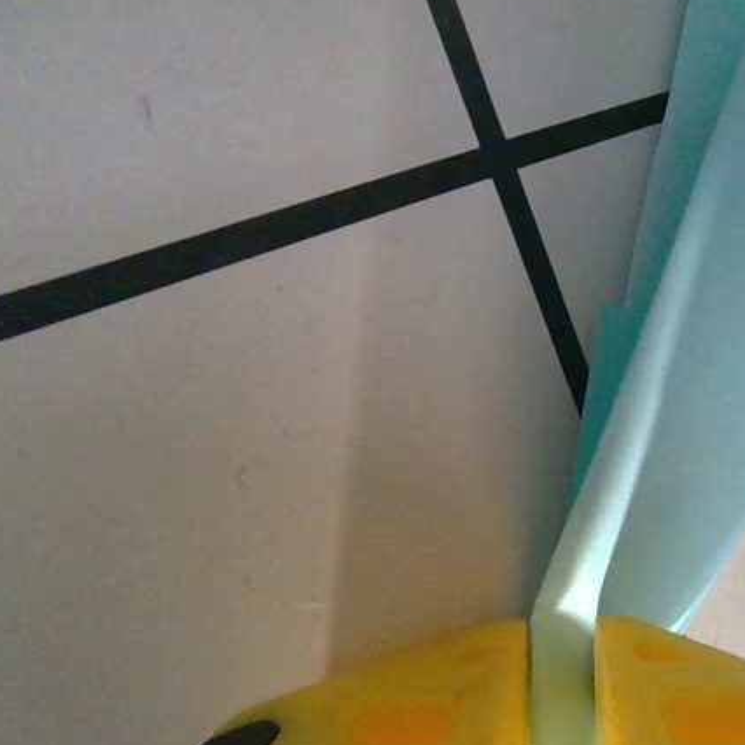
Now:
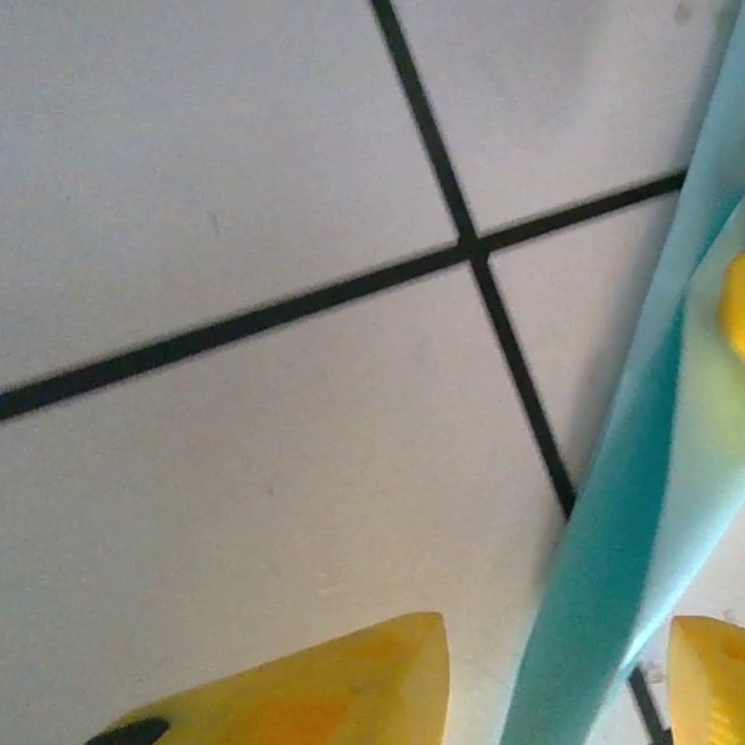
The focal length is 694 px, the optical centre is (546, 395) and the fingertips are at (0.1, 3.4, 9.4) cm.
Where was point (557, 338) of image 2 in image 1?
[598, 275]
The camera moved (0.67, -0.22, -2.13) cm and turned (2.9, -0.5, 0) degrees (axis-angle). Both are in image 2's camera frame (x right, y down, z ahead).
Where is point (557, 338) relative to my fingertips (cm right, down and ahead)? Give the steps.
Same point in image 1: (598, 275)
Lens distortion: small
With the camera's turn undone = (598, 275) rotated by (-2.9, 0.5, 0) degrees = (604, 311)
Disparity in x = 604 - 557 = 47 px
Pixels from centre = 604 - 546 = 58 px
Depth = (focal length * move right - pixels from centre * move ahead) / disparity = (694 * 0.67 - 58 * (-2.13)) / 47 = (464.98 - (-123.54)) / 47 = 588.52 / 47 = 12.5 cm
Right of the camera = (x - centre x) * depth / focal length = (557 - 546) * 12.5 / 694 = 0.2 cm
Down from the camera = (y - centre y) * depth / focal length = (338 - 395) * 12.5 / 694 = -1.0 cm
Offset = (right, down, depth) - fingertips = (0.2, -1.0, 12.5) - (0.1, 3.4, 9.4) = (0.1, -4.4, 3.1) cm
Between the fingers? no
